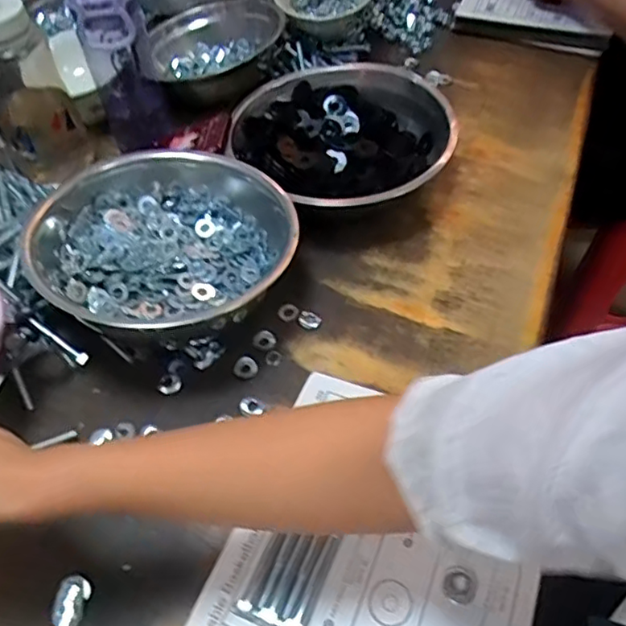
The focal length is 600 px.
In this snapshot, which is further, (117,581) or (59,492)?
(117,581)

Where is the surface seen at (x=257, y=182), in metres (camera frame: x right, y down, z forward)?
(-0.057, -0.135, 0.625)

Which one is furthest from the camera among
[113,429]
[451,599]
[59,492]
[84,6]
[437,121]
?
[437,121]

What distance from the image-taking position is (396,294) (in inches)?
24.50

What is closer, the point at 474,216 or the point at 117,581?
the point at 117,581

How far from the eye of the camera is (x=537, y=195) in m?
0.716

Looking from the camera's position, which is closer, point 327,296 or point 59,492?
point 59,492

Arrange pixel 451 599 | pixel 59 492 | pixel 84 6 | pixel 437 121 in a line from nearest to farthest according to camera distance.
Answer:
1. pixel 59 492
2. pixel 451 599
3. pixel 84 6
4. pixel 437 121

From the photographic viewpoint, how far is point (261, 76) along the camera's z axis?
82.9 centimetres

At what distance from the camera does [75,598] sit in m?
0.446

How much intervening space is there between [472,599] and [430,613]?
0.032 m

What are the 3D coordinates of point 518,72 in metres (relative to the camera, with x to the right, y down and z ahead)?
(0.291, -0.340, 0.857)

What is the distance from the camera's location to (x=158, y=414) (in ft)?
1.806

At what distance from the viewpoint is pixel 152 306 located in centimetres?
59.2

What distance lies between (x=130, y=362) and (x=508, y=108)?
586 mm

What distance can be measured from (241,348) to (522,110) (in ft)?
1.673

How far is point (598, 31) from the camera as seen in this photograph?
33.39 inches

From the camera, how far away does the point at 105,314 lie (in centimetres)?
56.1

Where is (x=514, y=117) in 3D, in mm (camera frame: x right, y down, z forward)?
(264, -256, 791)

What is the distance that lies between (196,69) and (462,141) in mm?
392

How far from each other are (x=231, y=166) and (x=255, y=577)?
39.9cm

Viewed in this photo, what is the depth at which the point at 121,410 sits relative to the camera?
1.816 feet

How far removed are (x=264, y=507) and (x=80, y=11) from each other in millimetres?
547
